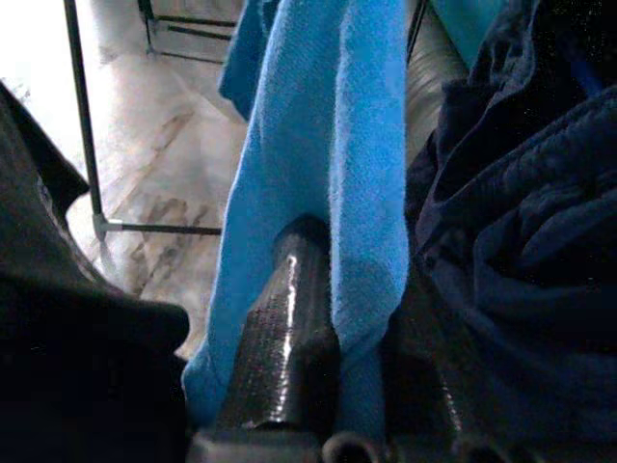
Is the spot at pixel (213, 370) or is the spot at pixel (295, 70) the farther one from the camera? spot at pixel (213, 370)
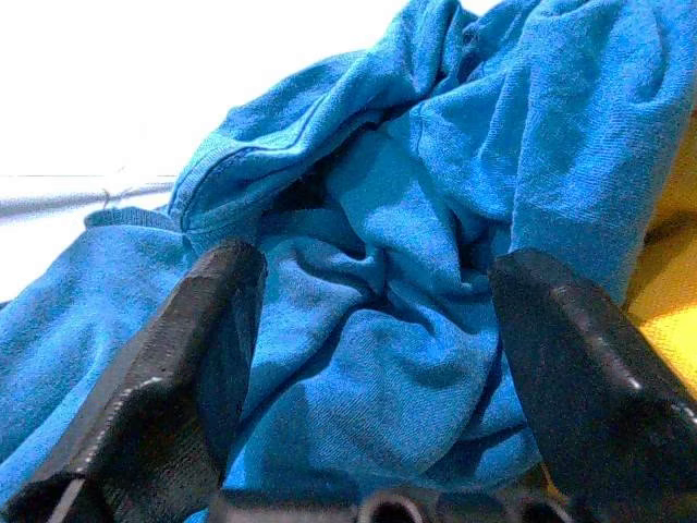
Is the spot at pixel (180, 459) or is the folds at (370, 317) the farther one from the camera? folds at (370, 317)
